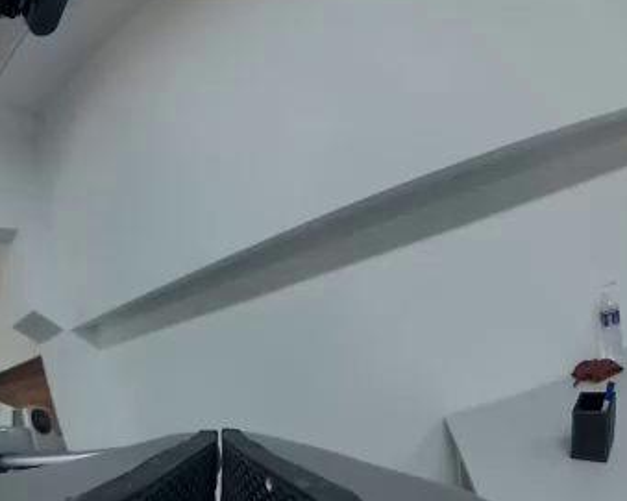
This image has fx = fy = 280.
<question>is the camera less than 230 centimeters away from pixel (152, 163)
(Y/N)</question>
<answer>Y</answer>
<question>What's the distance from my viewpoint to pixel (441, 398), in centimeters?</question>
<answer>82.7 centimeters from the camera.</answer>
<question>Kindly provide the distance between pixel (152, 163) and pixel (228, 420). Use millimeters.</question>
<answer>Roughly 1078 millimeters.</answer>
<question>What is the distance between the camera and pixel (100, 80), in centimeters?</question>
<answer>Maybe 112.2 centimeters.</answer>
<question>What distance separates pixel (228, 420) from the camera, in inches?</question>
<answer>Close to 37.1 inches.</answer>
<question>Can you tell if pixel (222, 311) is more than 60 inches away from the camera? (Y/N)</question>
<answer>N</answer>
